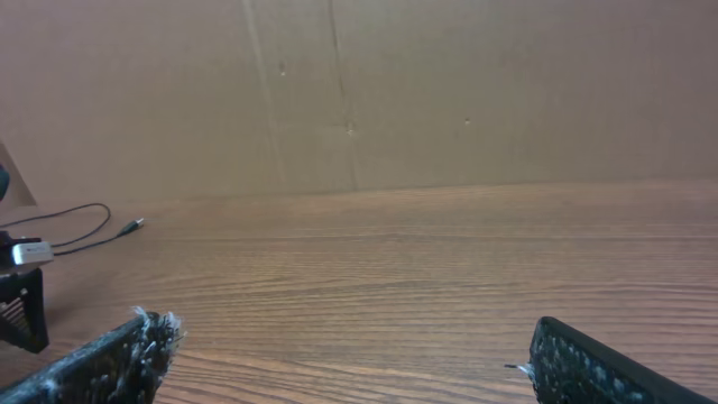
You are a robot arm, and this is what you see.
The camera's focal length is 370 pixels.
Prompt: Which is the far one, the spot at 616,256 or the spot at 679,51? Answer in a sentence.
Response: The spot at 679,51 is further.

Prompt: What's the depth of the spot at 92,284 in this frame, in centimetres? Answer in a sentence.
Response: I'd estimate 50.4 cm.

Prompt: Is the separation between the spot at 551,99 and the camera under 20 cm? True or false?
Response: False.

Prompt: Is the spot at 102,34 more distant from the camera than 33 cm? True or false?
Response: True.

